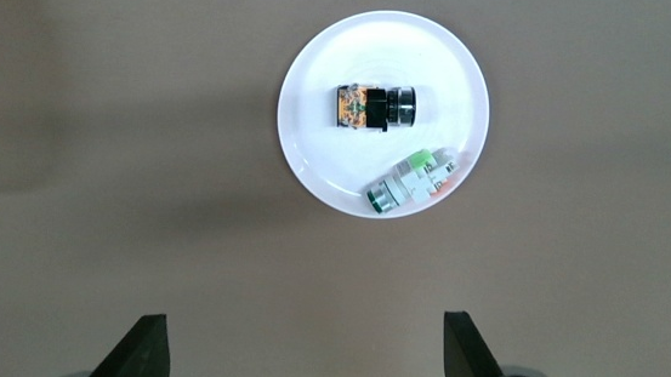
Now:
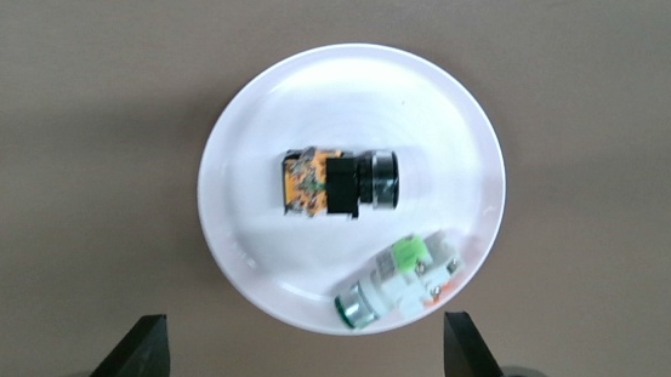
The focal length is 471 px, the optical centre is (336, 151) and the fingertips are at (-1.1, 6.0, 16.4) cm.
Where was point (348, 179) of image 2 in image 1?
[381, 104]
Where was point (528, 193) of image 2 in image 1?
[507, 123]
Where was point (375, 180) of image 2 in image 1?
[400, 105]
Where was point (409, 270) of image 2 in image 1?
[420, 168]
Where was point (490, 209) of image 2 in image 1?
[478, 132]
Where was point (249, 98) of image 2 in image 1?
[313, 48]
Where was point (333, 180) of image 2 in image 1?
[371, 104]
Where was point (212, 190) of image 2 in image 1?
[288, 111]
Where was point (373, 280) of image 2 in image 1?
[394, 177]
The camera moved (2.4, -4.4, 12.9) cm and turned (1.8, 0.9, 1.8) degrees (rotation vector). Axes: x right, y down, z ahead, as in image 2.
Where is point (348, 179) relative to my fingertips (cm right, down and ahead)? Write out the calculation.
In image 1: (381, 104)
Lens distortion: small
Without the rotation = (381, 104) rotated by (-1.8, -0.9, -1.8) degrees = (372, 118)
Disparity in y = 118 − 179 = -61 px
Pixels from centre = 118 − 151 = -33 px
Depth = (focal length × move down − pixels from centre × move ahead) ÷ disparity = (471 × (-4.4) − (-33) × 12.9) ÷ (-61) = (-2072.4 − (-425.7)) ÷ (-61) = -1646.7 ÷ (-61) = 27.0 cm
Right of the camera = (x − centre x) × depth ÷ focal length = (348 − 336) × 27.0 ÷ 471 = 0.7 cm
Down from the camera = (y − centre y) × depth ÷ focal length = (179 − 151) × 27.0 ÷ 471 = 1.6 cm
From the fingertips = (right, down, depth) − fingertips = (0.7, 1.6, 27.0) − (-1.1, 6.0, 16.4) = (1.8, -4.4, 10.6) cm
Would closing now pinch that exact spot? no
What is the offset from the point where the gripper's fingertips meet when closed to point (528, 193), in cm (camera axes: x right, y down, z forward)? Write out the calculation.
In image 1: (507, 123)
Lens distortion: small
Without the rotation = (507, 123) rotated by (-1.8, -0.9, -1.8) degrees = (498, 133)
Disparity in y = 133 − 193 = -60 px
Pixels from centre = 133 − 151 = -18 px
Depth = (focal length × move down − pixels from centre × move ahead) ÷ disparity = (471 × (-4.4) − (-18) × 12.9) ÷ (-60) = (-2072.4 − (-232.2)) ÷ (-60) = -1840.2 ÷ (-60) = 30.7 cm
Right of the camera = (x − centre x) × depth ÷ focal length = (528 − 336) × 30.7 ÷ 471 = 12.5 cm
Down from the camera = (y − centre y) × depth ÷ focal length = (193 − 151) × 30.7 ÷ 471 = 2.7 cm
From the fingertips = (right, down, depth) − fingertips = (12.5, 2.7, 30.7) − (-1.1, 6.0, 16.4) = (13.6, -3.3, 14.3) cm
Would closing now pinch that exact spot? no
